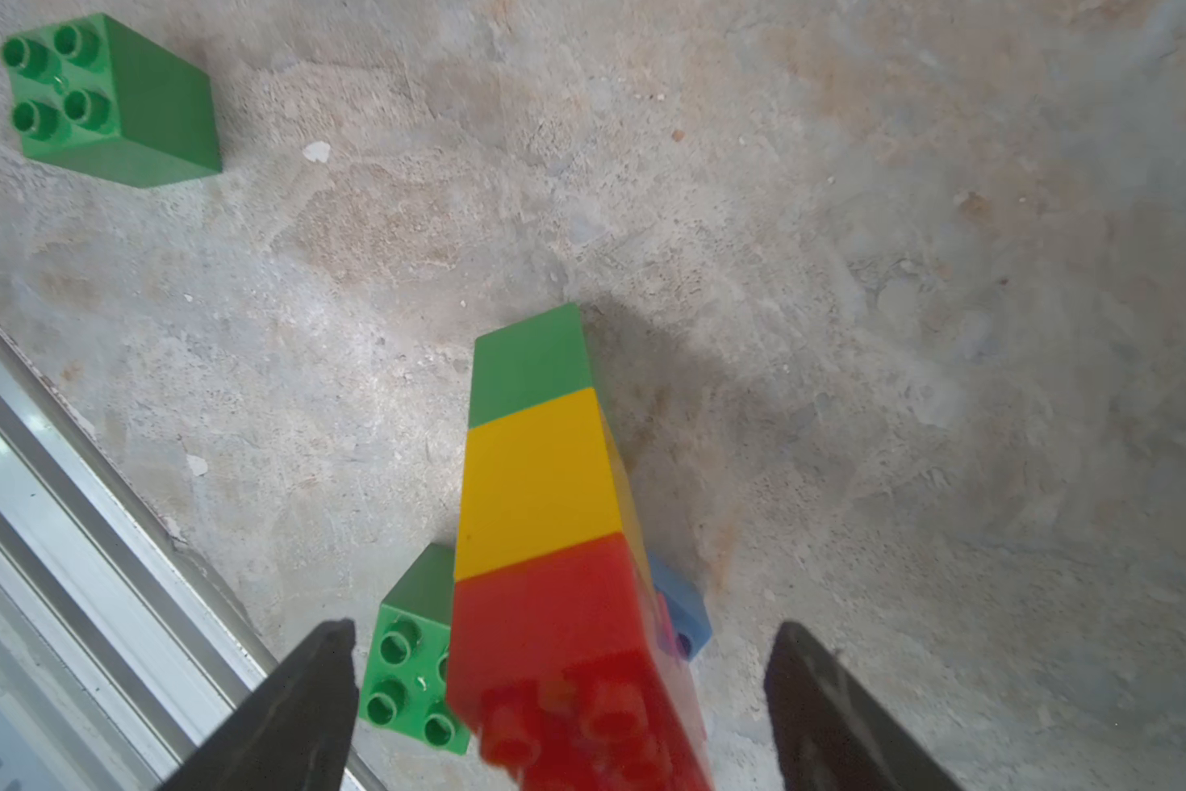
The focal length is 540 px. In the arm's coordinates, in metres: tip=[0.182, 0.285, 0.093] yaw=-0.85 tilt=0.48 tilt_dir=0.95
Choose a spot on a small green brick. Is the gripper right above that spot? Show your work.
Small green brick: at (532, 358)
Going straight down, the gripper lands at: (561, 642)
Gap right in the image ≈ -0.015 m
Gap up in the image ≈ 0.044 m
Image right, in the arm's axes = (cos(yaw), sin(yaw)) = (cos(-0.85), sin(-0.85)) = (0.660, -0.751)
Image up, in the arm's axes = (-sin(yaw), cos(yaw)) = (0.751, 0.660)
Move = gap right × image right + gap up × image up = -0.015 × (0.660, -0.751) + 0.044 × (0.751, 0.660) = (0.023, 0.040) m
New position = tip + move = (0.182, 0.285) + (0.023, 0.040) = (0.205, 0.325) m
Distance to move = √(0.023² + 0.040²) = 0.046 m
Lined up (within 0.02 m)? 0.046 ≥ 0.02, so no
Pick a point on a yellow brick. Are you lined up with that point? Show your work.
Yellow brick: at (543, 493)
Going straight down, the gripper lands at: (561, 642)
Gap right in the image ≈ -0.004 m
Gap up in the image ≈ 0.021 m
Image right, in the arm's axes = (cos(yaw), sin(yaw)) = (cos(-0.85), sin(-0.85)) = (0.660, -0.751)
Image up, in the arm's axes = (-sin(yaw), cos(yaw)) = (0.751, 0.660)
Move = gap right × image right + gap up × image up = -0.004 × (0.660, -0.751) + 0.021 × (0.751, 0.660) = (0.013, 0.017) m
New position = tip + move = (0.182, 0.285) + (0.013, 0.017) = (0.195, 0.302) m
Distance to move = √(0.013² + 0.017²) = 0.021 m
Lined up (within 0.02 m)? 0.021 ≥ 0.02, so no
